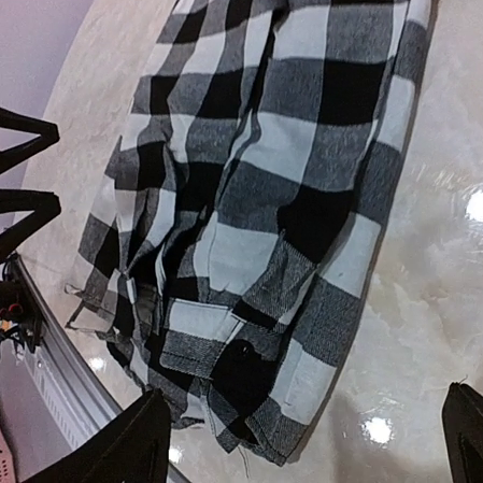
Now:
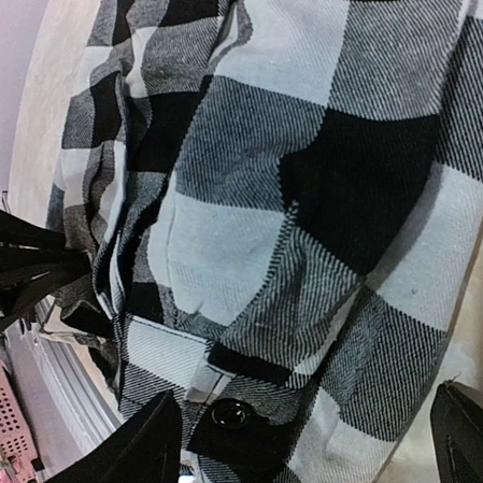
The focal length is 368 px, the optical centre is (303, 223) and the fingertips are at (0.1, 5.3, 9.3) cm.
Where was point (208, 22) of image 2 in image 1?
[231, 121]
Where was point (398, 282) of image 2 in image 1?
[333, 270]
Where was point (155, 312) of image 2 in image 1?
[192, 295]
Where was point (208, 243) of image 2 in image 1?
[236, 250]
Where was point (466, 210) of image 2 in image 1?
[366, 235]
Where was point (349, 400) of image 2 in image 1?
[307, 338]
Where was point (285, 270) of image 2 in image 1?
[278, 261]
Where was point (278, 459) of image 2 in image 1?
[265, 386]
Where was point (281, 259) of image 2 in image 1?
[276, 256]
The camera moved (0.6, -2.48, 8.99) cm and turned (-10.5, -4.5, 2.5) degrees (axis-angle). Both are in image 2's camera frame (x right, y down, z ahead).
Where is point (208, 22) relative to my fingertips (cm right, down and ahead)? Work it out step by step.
Same point in image 1: (231, 121)
Lens distortion: too large to triangulate
Depth ≈ 12.5 cm
Right of the camera ≈ -3.7 cm
Down from the camera ≈ -7.8 cm
From the fingertips = (right, down, depth) − fingertips = (-3.7, -7.8, 12.5) − (0.1, 5.3, 9.3) = (-3.8, -13.1, 3.2) cm
Would the fingertips close on that exact spot? no
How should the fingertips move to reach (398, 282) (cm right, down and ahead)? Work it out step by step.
Same point in image 1: (333, 270)
Lens distortion: small
With the camera's turn undone = (333, 270) rotated by (10.5, 4.5, -2.5) degrees = (363, 200)
Parallax in y = 200 − 282 = -82 px
Pixels from centre = 200 − 223 = -23 px
Depth = (focal length × move down − pixels from centre × move ahead) / parallax = (368 × (-2.48) − (-23) × 8.99) / (-82) = (-912.64 − (-206.77)) / (-82) = -705.87 / (-82) = 8.6 cm
Right of the camera = (x − centre x) × depth / focal length = (398 − 303) × 8.6 / 368 = 2.2 cm
Down from the camera = (y − centre y) × depth / focal length = (282 − 223) × 8.6 / 368 = 1.4 cm
From the fingertips = (right, down, depth) − fingertips = (2.2, 1.4, 8.6) − (0.1, 5.3, 9.3) = (2.1, -3.9, -0.7) cm
Would the fingertips close on that exact spot? no
